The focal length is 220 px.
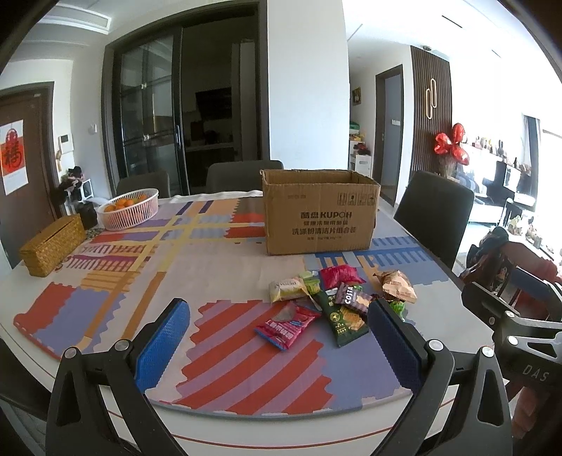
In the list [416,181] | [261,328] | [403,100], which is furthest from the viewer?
[403,100]

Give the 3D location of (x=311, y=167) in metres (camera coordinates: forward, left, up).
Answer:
(1.563, -0.249, 0.536)

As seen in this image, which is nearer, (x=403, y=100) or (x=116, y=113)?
(x=116, y=113)

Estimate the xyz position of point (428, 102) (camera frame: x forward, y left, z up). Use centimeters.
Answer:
(173.5, -180.7, 163.4)

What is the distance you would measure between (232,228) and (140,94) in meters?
1.818

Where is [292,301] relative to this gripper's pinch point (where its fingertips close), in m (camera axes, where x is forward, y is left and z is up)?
(0.200, -0.023, -0.065)

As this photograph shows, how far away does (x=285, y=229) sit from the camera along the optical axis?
41.5 centimetres

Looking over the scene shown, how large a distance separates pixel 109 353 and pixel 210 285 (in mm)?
320

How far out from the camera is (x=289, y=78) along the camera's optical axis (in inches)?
48.28

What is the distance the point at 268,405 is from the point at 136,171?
7.075 feet

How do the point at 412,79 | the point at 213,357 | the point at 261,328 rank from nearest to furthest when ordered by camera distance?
the point at 213,357 → the point at 261,328 → the point at 412,79

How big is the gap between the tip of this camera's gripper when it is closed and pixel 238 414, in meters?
0.164

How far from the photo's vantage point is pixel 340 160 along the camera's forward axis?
1539mm

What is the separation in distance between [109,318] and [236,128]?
5.734 feet

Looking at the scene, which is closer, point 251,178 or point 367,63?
point 251,178

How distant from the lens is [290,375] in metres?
0.217

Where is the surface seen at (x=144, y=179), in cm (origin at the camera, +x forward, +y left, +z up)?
(89.9, 66.8, 29.4)

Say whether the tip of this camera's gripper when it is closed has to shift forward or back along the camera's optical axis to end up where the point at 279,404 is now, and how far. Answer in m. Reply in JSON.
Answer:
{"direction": "forward", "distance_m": 0.052}

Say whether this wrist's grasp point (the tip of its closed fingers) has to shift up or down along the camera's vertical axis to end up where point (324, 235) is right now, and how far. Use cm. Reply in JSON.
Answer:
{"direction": "up", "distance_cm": 4.2}

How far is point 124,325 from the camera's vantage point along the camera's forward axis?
0.264 meters

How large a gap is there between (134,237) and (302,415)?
60.9 centimetres

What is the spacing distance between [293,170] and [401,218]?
2.253 ft

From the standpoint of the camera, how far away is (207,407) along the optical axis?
0.175 m

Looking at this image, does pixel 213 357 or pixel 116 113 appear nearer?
pixel 213 357

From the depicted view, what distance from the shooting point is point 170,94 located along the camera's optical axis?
4.377 ft

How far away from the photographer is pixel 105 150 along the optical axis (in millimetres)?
1407

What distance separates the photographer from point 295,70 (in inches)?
47.10
